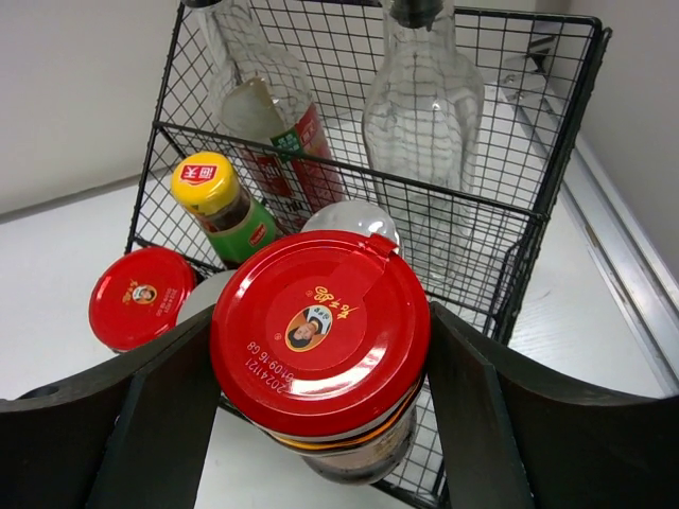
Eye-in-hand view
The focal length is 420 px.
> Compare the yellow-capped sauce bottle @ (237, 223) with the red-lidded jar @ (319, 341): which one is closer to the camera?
the red-lidded jar
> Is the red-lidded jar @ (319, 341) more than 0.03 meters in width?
yes
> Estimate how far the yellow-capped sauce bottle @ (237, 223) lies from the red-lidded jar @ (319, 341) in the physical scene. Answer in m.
0.132 meters
